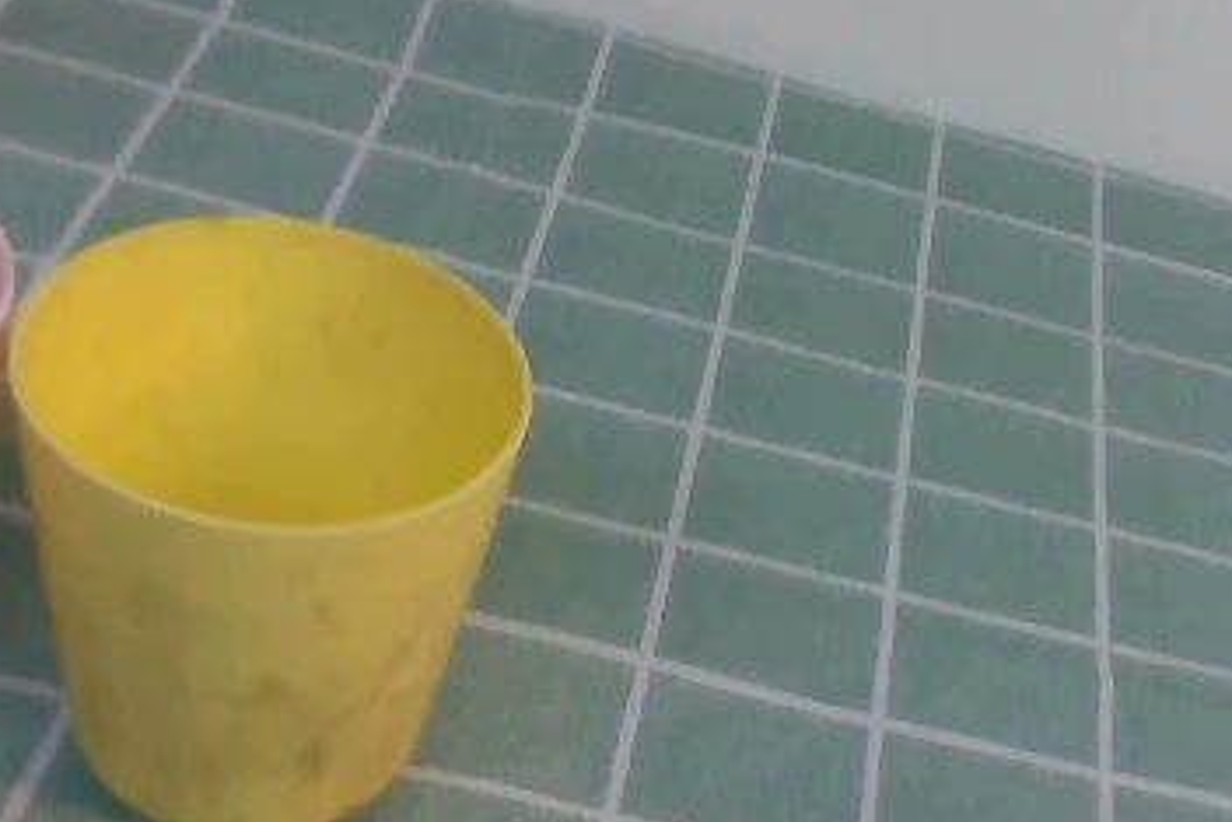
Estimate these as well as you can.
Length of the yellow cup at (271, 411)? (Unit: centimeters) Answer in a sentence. End to end, the yellow cup at (271, 411) spans about 10 centimeters.
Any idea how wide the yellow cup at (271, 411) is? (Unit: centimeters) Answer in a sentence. To fit around the yellow cup at (271, 411), the fingers should spread 7 centimeters.
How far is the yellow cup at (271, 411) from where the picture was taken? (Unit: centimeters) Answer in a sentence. From where the picture was taken, the yellow cup at (271, 411) is about 36 centimeters away.
